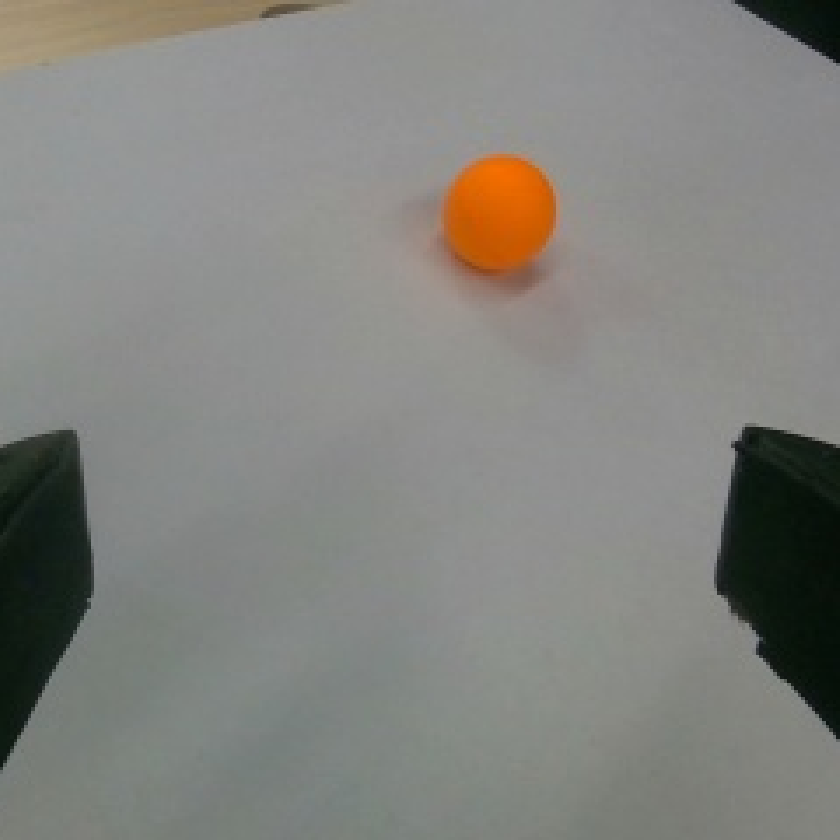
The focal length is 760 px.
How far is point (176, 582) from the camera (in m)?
0.19
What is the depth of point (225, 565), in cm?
19.8
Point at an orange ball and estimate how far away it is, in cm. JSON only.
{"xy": [498, 211], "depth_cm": 25.8}
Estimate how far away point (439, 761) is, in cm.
17.8
